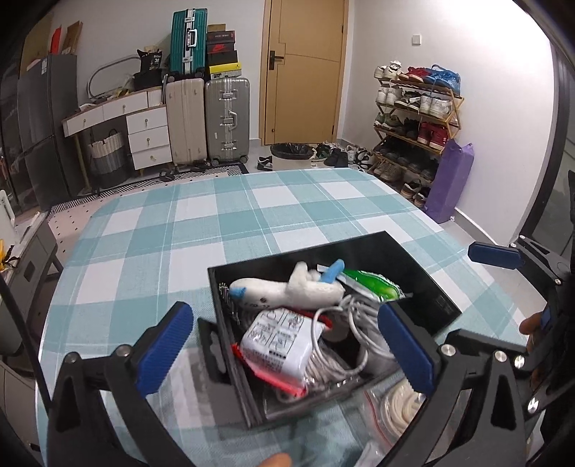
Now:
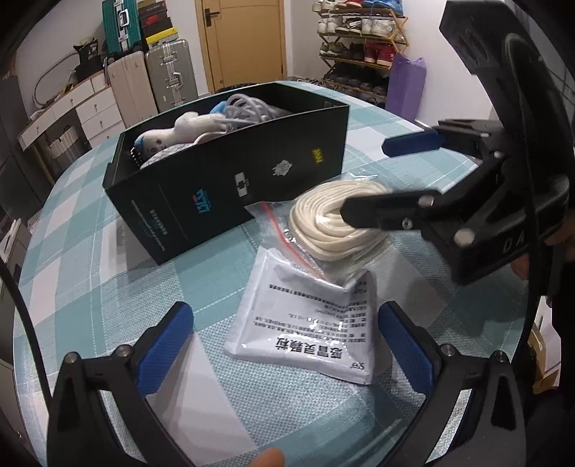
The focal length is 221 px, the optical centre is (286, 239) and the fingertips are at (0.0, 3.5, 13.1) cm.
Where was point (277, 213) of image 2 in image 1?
[373, 400]
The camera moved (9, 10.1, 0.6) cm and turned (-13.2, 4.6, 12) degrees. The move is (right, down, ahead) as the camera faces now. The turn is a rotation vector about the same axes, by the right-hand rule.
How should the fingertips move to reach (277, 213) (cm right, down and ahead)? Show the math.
Match in image 1: (373, 400)
Lens distortion: too large to triangulate
Estimated depth ≈ 16.2 cm
Right of the camera = (x - centre x) × depth / focal length = (277 - 286) × 16.2 / 221 = -0.7 cm
Down from the camera = (y - centre y) × depth / focal length = (213 - 239) × 16.2 / 221 = -1.9 cm
From the fingertips = (right, down, depth) - fingertips = (-0.7, -1.9, 16.2) - (0.0, 3.5, 13.1) = (-0.7, -5.4, 3.1) cm
Between the fingers? no
